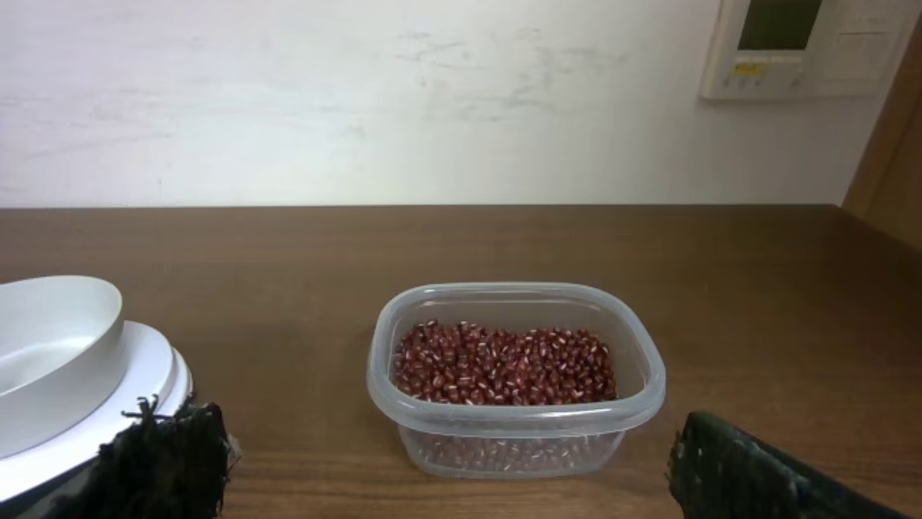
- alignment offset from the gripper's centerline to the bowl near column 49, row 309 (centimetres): left: 26.6, down: 8.3
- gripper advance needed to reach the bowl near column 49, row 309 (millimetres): 186
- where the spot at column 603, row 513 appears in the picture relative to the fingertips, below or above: below
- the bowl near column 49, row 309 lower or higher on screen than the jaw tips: higher
